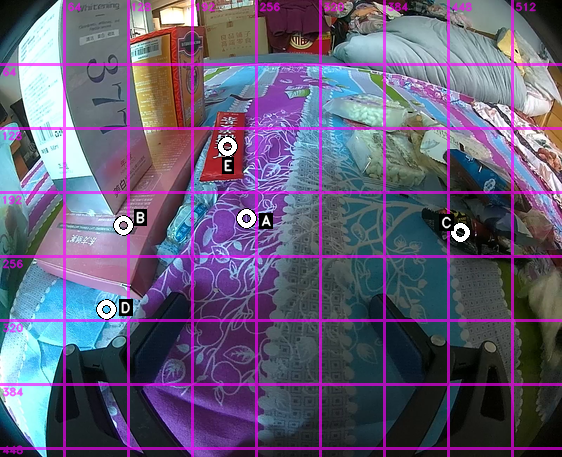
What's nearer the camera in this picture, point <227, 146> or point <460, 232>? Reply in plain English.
Between point <460, 232> and point <227, 146>, the nearer to the camera turns out to be point <460, 232>.
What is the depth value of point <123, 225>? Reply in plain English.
Measured from the camera, point <123, 225> is 0.109 m away.
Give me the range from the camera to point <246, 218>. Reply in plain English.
The distance from the camera to point <246, 218> is 0.133 m.
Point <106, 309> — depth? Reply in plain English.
From the look of it, point <106, 309> is 0.091 m from the camera.
